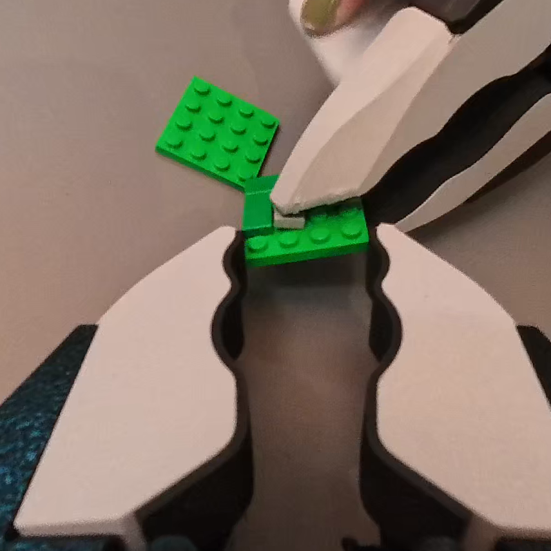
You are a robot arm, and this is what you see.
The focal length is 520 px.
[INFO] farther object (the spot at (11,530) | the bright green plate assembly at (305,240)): The bright green plate assembly at (305,240).
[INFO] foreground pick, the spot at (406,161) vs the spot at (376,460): The spot at (376,460).
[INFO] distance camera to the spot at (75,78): 16.4 cm.
